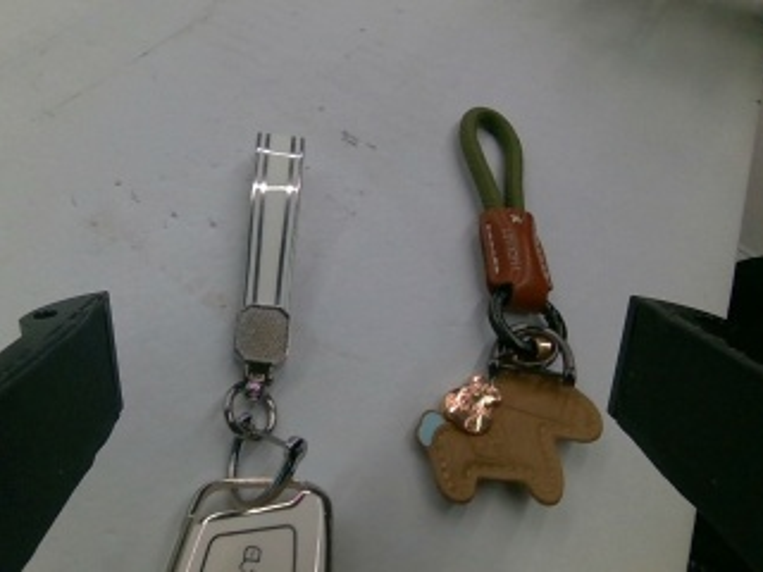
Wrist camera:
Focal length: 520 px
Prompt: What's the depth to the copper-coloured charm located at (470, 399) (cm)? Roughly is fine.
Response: 16

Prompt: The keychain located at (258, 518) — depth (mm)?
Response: 123

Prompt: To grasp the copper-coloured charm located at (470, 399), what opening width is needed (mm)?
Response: 13

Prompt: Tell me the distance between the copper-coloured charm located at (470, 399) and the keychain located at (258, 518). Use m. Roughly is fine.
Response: 0.07

